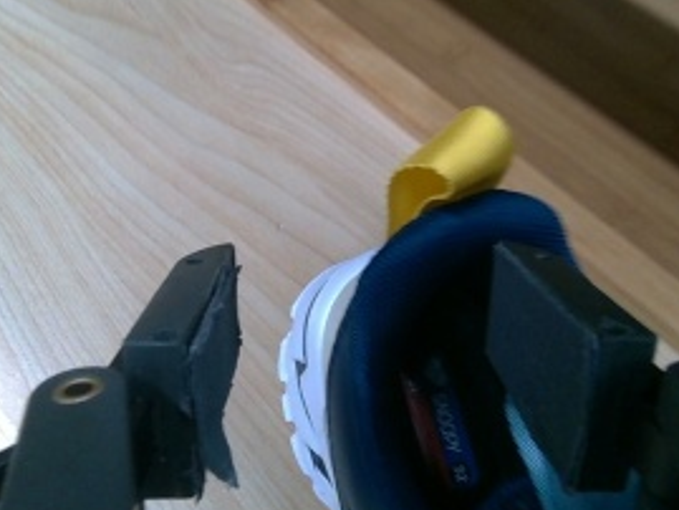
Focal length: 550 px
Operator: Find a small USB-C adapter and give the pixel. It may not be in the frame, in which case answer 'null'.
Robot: null
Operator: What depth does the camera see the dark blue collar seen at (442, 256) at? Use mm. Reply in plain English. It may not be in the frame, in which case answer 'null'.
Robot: Looks like 103mm.
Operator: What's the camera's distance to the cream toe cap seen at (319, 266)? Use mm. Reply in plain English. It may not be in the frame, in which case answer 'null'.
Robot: null
